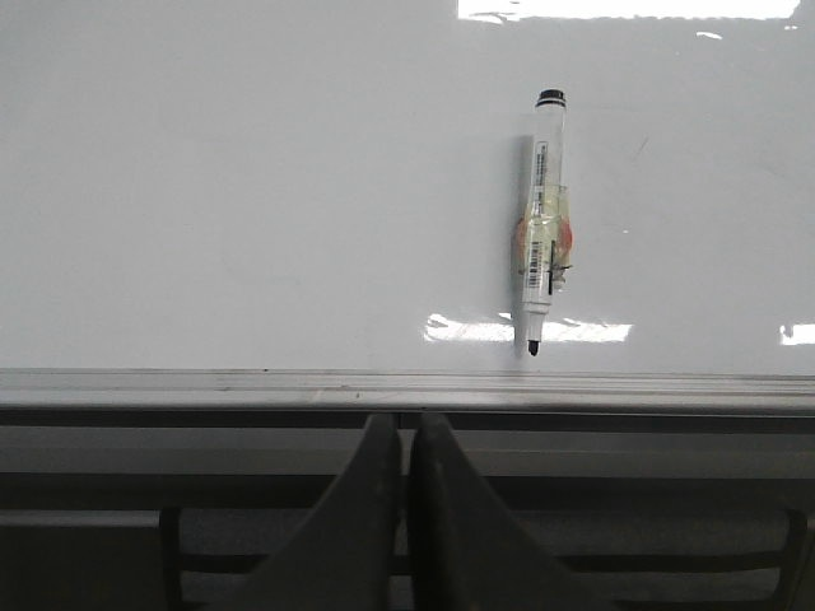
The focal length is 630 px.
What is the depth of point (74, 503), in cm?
37.1
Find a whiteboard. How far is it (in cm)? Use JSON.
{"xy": [247, 183], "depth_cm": 33.8}
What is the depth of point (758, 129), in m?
0.354
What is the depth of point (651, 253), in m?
0.340
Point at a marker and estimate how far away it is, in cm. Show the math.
Location: (541, 274)
Edges: (524, 221), (560, 222)
Size in the image = √((560 − 524)² + (222 − 221)²) = 36 px
Physical size ≈ 1.8 cm
Distance = focal length × physical size ÷ size in the image = 630 × 1.8 ÷ 36 = 31.5 cm
